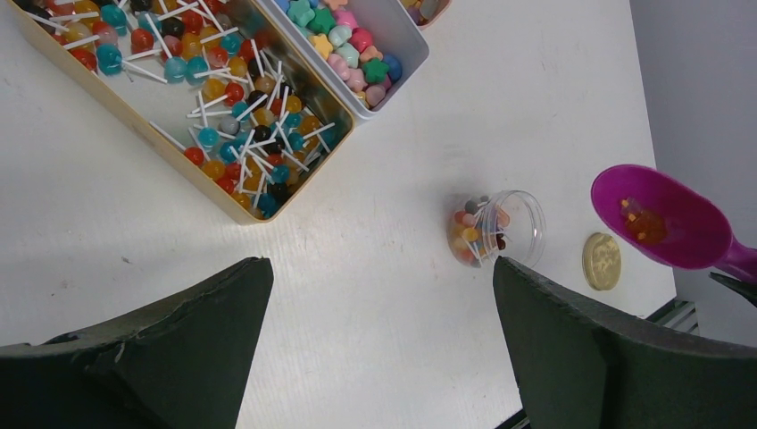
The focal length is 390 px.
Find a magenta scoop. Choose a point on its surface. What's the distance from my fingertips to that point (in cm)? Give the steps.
Where the fingertips would meet: pixel (380, 266), depth ~ 14.9 cm
Magenta scoop: pixel (700, 246), depth ~ 29.5 cm
Ahead = object depth - fingertip depth = 29.5 - 14.9 = 14.6 cm
Right of the fingertips ~ 24.5 cm
Down from the fingertips ~ 0.4 cm
Total distance = sqrt(ahead**2 + right**2 + down**2) = sqrt(14.6**2 + 24.5**2 + 0.4**2) = 28.5 cm
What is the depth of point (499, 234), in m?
0.428
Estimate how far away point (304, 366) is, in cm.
32.2
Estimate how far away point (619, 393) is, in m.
0.069
